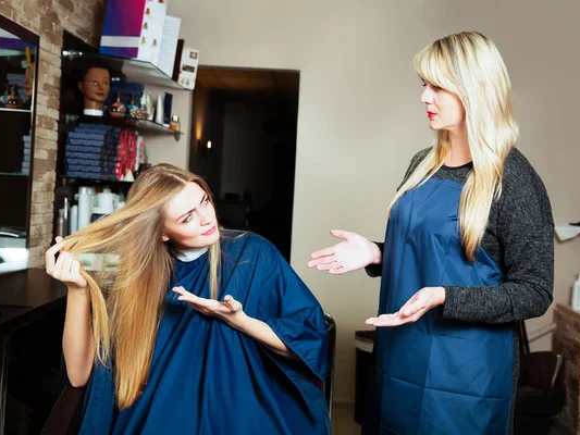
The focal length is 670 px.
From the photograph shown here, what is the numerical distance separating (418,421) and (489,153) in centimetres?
62

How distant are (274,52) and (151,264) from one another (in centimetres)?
255

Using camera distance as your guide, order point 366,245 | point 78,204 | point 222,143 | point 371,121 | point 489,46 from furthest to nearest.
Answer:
point 222,143
point 371,121
point 78,204
point 366,245
point 489,46

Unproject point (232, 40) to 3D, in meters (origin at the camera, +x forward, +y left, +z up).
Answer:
(3.99, 0.34, 1.06)

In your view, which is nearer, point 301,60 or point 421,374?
point 421,374

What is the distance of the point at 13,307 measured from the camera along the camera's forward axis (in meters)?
2.22

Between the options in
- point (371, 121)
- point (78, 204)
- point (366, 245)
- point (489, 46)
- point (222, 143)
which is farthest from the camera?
point (222, 143)

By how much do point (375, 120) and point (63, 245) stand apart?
8.98 feet

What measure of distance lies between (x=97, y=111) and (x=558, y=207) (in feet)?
8.77

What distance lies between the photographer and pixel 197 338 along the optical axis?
1712 millimetres

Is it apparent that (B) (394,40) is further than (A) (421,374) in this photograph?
Yes

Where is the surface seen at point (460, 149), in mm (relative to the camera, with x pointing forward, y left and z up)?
(1566, -403, 160)

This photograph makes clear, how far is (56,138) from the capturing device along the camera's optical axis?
3.20 m

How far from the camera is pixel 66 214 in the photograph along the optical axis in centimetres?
336

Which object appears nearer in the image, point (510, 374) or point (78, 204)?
point (510, 374)

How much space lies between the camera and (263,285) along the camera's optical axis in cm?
177

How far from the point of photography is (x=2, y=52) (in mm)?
2598

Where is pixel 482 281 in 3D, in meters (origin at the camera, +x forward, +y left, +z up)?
(1.48, -0.43, -0.14)

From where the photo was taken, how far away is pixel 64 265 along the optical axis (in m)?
1.49

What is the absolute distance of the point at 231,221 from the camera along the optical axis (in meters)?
4.26

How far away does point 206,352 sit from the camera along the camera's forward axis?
1.69 meters

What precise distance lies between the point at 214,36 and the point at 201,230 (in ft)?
8.43

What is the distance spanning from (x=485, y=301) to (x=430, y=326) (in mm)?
175
